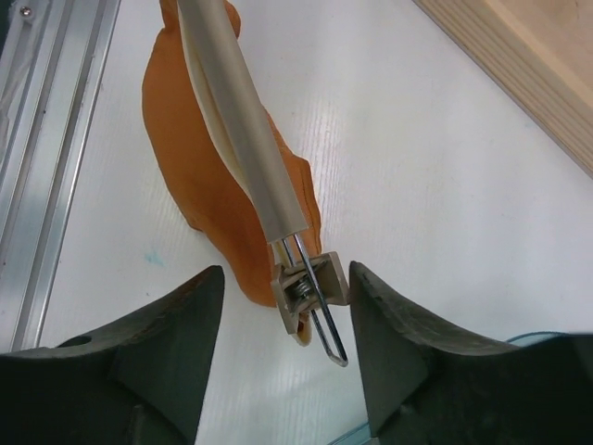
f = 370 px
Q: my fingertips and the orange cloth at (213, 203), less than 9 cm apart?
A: no
